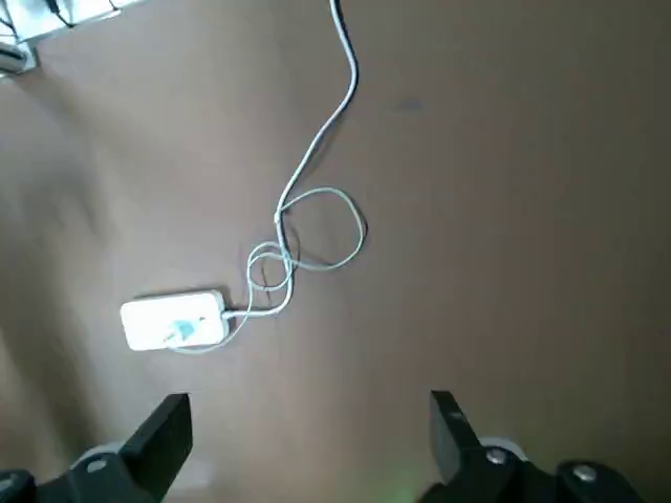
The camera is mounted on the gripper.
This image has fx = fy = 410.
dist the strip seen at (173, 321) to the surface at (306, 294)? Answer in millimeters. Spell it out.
two hundred thirty-seven millimetres
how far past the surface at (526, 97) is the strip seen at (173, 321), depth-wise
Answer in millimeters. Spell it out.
one hundred eleven millimetres
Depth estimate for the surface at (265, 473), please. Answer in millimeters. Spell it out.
seven hundred seventy-two millimetres
